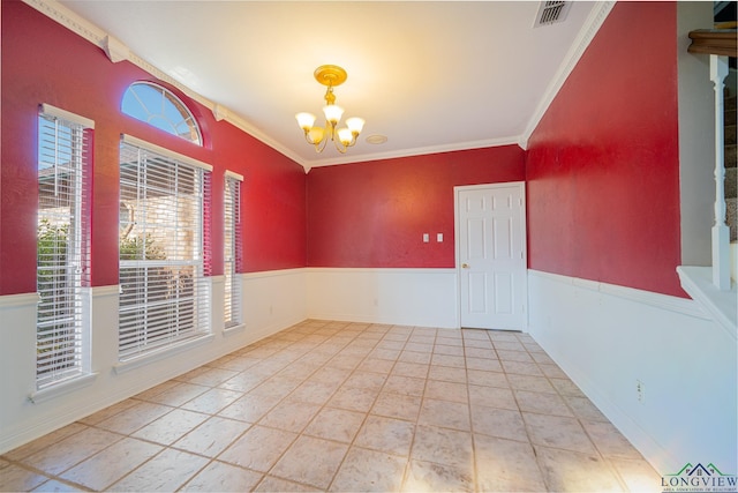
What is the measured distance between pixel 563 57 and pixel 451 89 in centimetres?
90

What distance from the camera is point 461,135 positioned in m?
3.85

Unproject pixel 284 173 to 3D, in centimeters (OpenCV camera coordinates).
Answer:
(-130, -111, 430)

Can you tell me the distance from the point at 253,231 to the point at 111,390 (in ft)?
6.68

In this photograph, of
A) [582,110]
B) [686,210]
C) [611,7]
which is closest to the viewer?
[686,210]

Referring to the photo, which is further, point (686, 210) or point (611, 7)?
point (611, 7)

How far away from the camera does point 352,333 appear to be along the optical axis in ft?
13.0

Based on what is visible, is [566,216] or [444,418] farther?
[566,216]

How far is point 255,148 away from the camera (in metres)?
3.67

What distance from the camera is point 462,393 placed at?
7.29 feet

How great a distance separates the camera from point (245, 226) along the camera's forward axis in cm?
349

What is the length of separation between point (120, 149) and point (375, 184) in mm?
3165

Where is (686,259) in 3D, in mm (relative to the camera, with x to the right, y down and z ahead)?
(1430, 57, 1263)

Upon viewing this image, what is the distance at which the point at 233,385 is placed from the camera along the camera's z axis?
7.88ft

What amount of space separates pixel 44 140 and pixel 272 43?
1.63 meters

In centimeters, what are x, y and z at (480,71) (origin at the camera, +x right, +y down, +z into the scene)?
(97, -153, 245)

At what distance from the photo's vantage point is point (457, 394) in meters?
2.21

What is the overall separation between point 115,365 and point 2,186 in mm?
1347

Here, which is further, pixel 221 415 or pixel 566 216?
pixel 566 216

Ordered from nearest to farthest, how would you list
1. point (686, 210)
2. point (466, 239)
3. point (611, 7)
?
point (686, 210), point (611, 7), point (466, 239)

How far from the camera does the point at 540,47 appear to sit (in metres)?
2.18

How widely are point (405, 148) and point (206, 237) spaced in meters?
2.99

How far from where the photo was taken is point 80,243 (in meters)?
1.98
